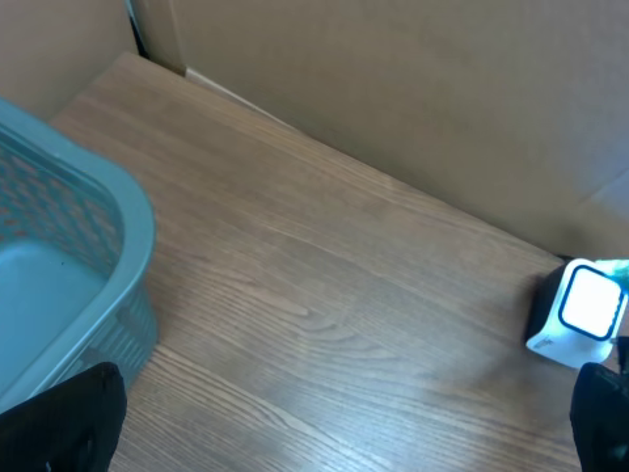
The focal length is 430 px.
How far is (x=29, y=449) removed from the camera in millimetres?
71

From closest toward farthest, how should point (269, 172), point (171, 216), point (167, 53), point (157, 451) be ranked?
point (157, 451), point (171, 216), point (269, 172), point (167, 53)

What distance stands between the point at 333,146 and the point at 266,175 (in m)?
0.128

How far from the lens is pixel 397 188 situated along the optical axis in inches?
25.95

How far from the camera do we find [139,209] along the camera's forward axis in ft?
0.954

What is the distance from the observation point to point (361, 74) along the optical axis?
1.852 ft

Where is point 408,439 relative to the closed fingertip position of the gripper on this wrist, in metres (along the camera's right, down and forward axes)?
(0.107, 0.210, 0.406)

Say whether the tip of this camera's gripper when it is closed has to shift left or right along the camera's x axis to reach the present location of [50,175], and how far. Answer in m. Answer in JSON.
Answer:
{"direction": "left", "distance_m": 0.202}

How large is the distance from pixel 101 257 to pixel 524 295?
0.554m

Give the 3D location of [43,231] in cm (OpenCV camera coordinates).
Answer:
(-31.3, -0.5, 51.2)

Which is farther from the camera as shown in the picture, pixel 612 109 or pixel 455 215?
pixel 455 215

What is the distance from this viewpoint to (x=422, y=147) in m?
0.608

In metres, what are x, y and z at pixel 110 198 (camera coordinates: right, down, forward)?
(-0.137, -0.025, 0.295)

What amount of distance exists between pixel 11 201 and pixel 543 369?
675 mm

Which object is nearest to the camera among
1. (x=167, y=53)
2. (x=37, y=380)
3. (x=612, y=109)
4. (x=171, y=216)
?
(x=37, y=380)

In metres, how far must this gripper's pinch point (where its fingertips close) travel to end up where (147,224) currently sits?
0.228

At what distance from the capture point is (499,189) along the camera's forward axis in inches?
23.48

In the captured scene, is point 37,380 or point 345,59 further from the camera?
point 345,59

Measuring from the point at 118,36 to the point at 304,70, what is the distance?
0.337m

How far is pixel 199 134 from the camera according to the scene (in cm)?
66.1

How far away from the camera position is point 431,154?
2.003 feet

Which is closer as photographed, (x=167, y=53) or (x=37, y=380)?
(x=37, y=380)

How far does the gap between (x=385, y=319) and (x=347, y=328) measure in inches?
2.11

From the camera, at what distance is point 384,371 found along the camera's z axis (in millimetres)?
533

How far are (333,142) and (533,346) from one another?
425 mm

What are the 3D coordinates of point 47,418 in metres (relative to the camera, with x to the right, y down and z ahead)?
(-0.045, 0.031, 0.075)

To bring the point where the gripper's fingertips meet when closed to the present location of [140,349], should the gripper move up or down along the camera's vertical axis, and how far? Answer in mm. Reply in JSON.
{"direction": "down", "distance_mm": 82}
